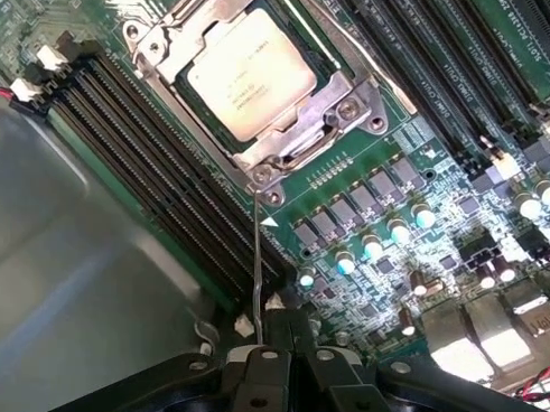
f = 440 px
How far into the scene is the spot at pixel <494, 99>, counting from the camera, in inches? From the lens, the spot at pixel <494, 99> is about 6.8 in away.
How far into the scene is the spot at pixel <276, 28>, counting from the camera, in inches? From the lens, the spot at pixel <276, 28> is about 6.7 in away.
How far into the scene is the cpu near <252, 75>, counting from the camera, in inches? From the lens, the cpu near <252, 75> is about 7.0 in away.
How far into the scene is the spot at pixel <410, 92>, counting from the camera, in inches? From the lens, the spot at pixel <410, 92> is about 7.0 in away.
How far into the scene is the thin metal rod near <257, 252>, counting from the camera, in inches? From the lens, the thin metal rod near <257, 252> is about 8.4 in away.
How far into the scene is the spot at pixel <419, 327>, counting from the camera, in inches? From the lens, the spot at pixel <419, 327> is about 8.7 in away.
